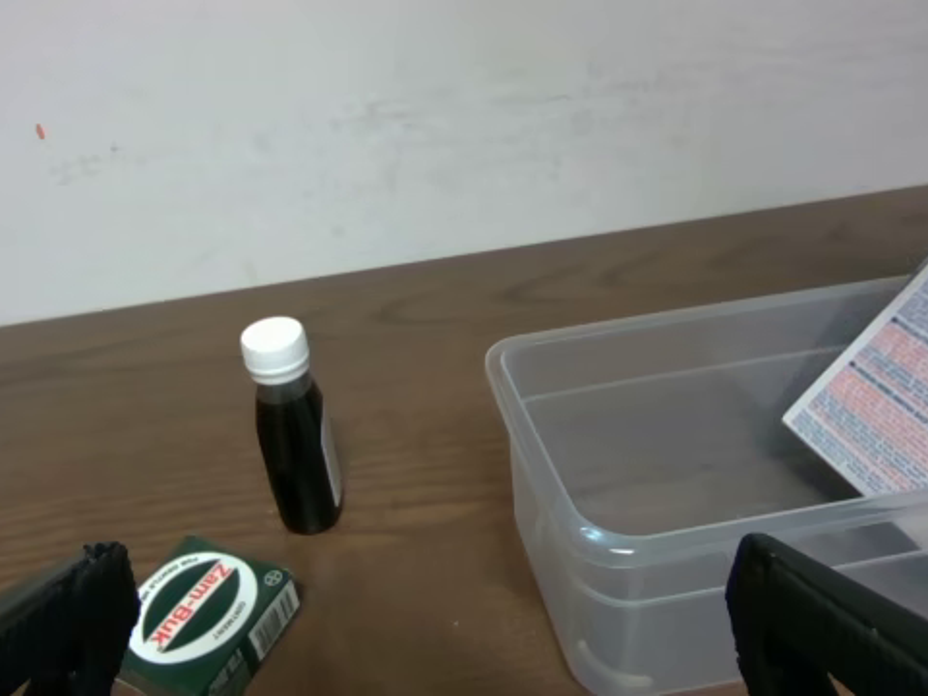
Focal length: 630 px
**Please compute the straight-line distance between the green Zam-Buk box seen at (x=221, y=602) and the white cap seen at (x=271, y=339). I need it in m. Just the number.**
0.121

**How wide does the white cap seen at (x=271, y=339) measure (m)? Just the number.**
0.031

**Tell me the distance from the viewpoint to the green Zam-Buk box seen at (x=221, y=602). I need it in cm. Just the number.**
27.9

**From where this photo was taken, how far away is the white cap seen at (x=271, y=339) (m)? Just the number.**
0.298

